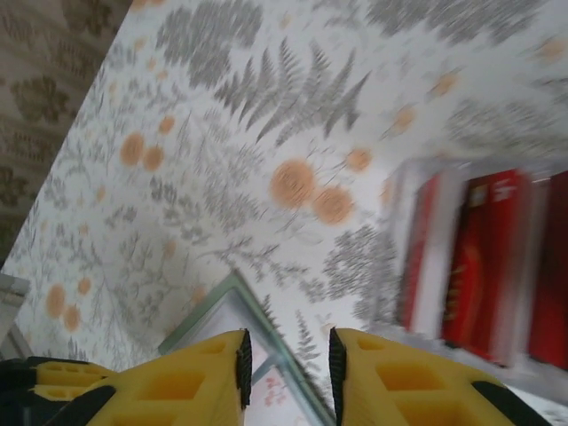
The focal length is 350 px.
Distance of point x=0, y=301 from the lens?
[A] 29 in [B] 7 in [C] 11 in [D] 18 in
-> [B]
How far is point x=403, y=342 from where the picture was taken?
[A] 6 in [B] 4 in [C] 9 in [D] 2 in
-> [C]
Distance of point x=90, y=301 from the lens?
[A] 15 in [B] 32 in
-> [A]
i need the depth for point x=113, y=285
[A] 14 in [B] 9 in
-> [A]
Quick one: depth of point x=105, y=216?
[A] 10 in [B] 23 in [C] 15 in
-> [C]
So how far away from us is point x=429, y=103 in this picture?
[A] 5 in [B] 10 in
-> [B]
